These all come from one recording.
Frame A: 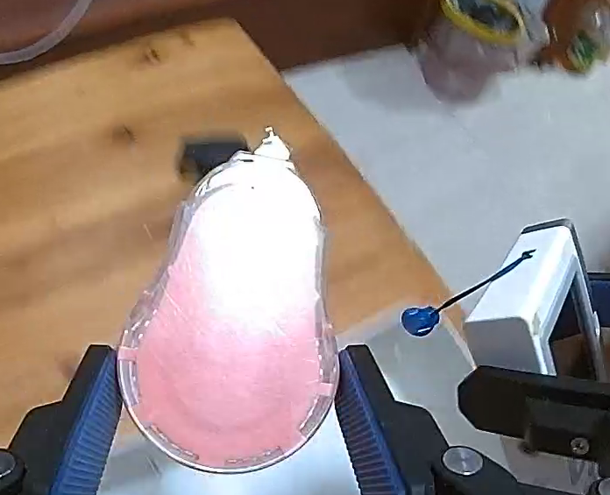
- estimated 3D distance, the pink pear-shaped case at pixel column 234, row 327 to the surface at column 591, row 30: 2.051 meters
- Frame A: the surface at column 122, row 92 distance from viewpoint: 0.471 meters
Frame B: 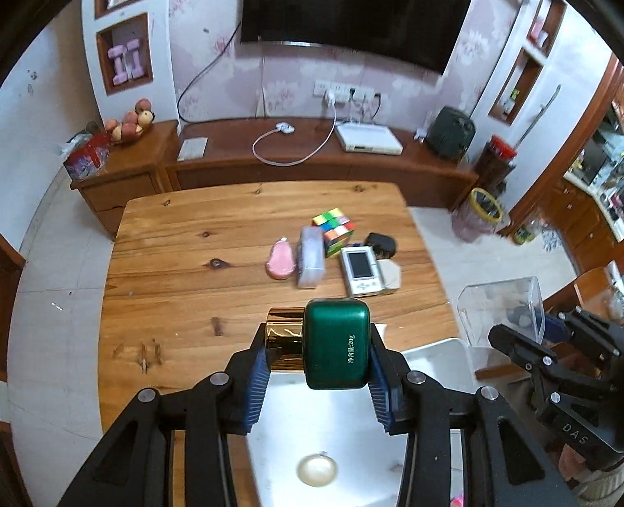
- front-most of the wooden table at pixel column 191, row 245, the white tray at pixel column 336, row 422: the white tray
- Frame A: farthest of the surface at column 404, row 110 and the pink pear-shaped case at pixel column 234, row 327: the surface at column 404, row 110
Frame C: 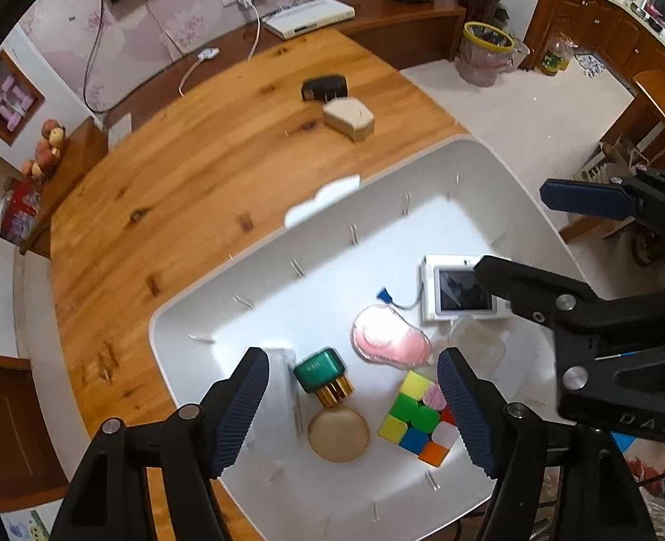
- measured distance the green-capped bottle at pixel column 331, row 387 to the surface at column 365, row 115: 0.276 meters
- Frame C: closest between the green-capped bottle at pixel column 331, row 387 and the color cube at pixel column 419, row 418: the color cube
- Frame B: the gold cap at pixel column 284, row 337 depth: 0.098 meters
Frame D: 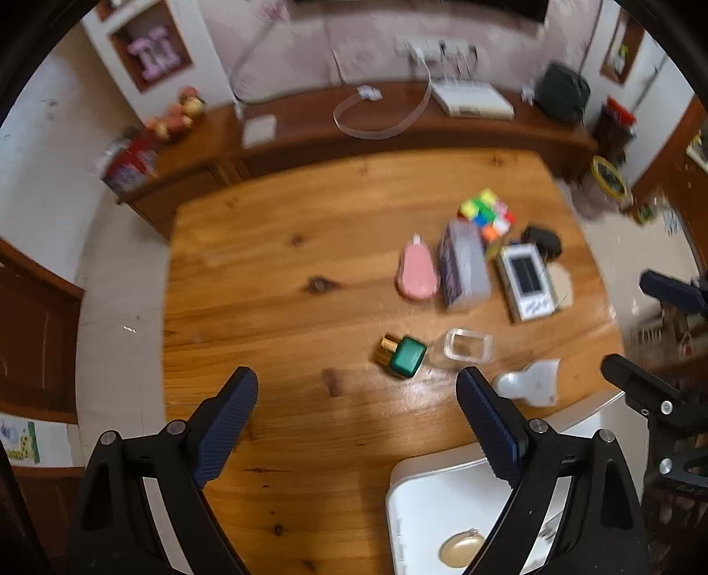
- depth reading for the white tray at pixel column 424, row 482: 0.223 meters
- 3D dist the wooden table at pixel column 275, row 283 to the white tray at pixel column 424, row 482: 0.277 meters
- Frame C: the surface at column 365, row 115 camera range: 0.291 meters
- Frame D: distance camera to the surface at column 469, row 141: 0.878 meters
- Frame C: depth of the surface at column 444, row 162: 0.224 meters
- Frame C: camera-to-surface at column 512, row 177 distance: 0.188 meters
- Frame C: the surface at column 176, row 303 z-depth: 0.198 meters
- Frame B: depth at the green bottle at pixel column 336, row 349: 0.085 meters
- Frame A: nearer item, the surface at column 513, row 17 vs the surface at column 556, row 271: the surface at column 556, row 271
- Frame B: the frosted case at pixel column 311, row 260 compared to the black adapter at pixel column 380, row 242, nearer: the frosted case
